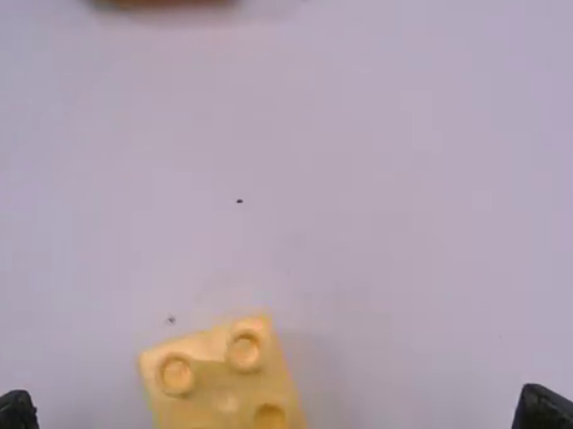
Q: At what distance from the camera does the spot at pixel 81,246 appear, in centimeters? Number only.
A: 13.2
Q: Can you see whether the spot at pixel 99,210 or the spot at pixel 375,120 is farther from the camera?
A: spot at pixel 375,120
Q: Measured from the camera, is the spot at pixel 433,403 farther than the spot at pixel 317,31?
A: No
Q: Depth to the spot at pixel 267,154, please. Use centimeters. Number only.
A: 15.2
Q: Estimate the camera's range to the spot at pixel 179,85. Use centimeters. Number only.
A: 15.6
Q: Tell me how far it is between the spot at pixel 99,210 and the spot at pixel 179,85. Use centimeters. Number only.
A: 4.8
